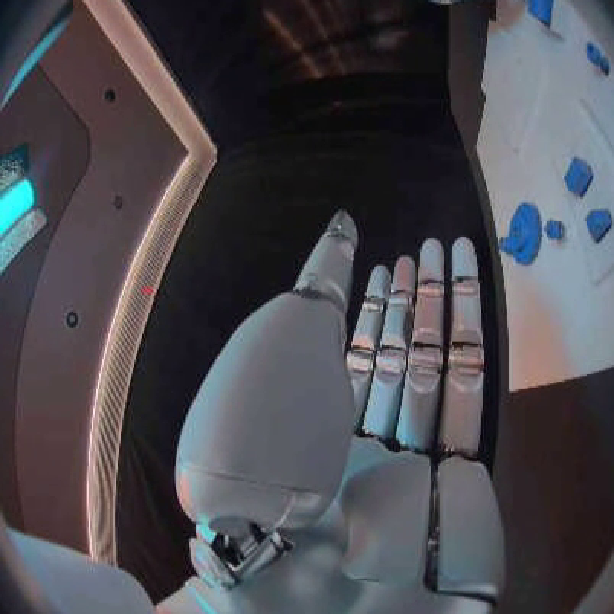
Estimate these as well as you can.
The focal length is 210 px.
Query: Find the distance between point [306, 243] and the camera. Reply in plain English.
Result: The camera is separated from point [306, 243] by 33.0 inches.
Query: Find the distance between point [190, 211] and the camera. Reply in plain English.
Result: The camera is separated from point [190, 211] by 56.0 inches.
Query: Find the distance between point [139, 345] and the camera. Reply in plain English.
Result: The camera is separated from point [139, 345] by 44.0 inches.
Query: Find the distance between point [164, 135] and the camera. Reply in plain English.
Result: The camera is separated from point [164, 135] by 47.2 inches.
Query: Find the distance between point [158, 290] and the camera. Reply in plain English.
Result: The camera is separated from point [158, 290] by 47.9 inches.
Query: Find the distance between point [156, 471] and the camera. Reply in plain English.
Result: The camera is separated from point [156, 471] by 29.6 inches.
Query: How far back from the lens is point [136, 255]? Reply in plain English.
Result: Along the camera's viewing axis, point [136, 255] is 44.7 inches out.
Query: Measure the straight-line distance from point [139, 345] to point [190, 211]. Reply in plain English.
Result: distance from point [139, 345] to point [190, 211] is roughly 34.7 inches
